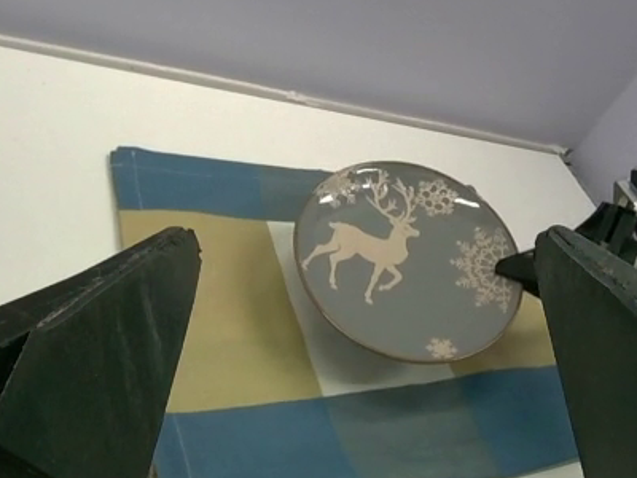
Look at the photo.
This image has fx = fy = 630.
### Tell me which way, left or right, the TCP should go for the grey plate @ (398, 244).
right

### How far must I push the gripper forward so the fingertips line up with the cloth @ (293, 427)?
6.2 centimeters

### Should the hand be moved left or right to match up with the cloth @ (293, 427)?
left

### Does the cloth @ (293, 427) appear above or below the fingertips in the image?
below

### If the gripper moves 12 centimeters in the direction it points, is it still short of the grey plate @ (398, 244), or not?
yes

